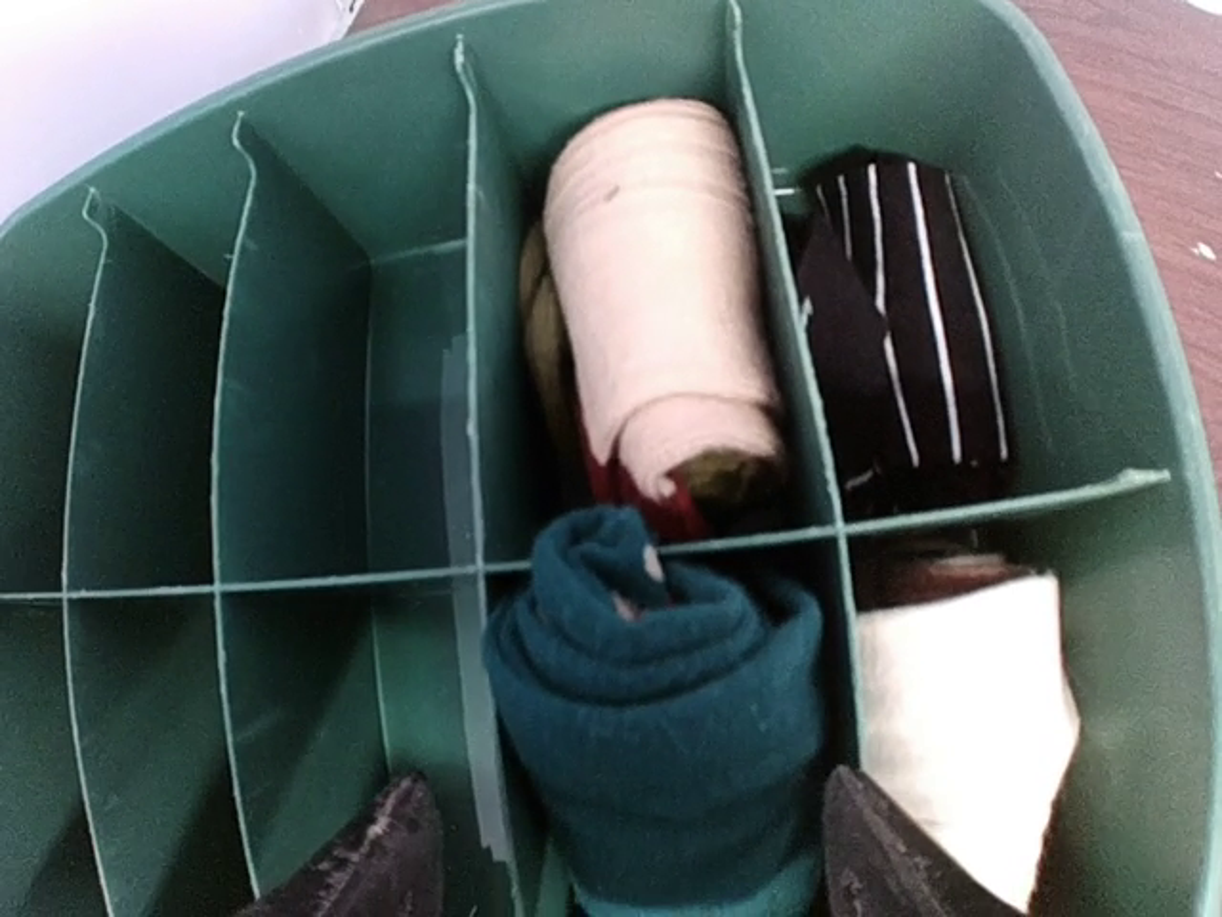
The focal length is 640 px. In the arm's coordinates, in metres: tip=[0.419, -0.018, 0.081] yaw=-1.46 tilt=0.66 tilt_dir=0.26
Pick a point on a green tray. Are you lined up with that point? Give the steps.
Green tray: at (277, 495)
Going straight down, the gripper lands at: (634, 805)
Offset right in the image ≈ -0.086 m
Offset up in the image ≈ 0.056 m
Image right, in the arm's axes = (cos(yaw), sin(yaw)) = (cos(-1.46), sin(-1.46)) = (0.111, -0.994)
Image up, in the arm's axes = (-sin(yaw), cos(yaw)) = (0.994, 0.111)
Move = offset right × image right + offset up × image up = -0.086 × (0.111, -0.994) + 0.056 × (0.994, 0.111) = (0.046, 0.092) m
New position = tip + move = (0.419, -0.018) + (0.046, 0.092) = (0.465, 0.074) m
Length of the move = √(0.046² + 0.092²) = 0.103 m
Lined up (within 0.02 m)? 0.103 ≥ 0.02, so no
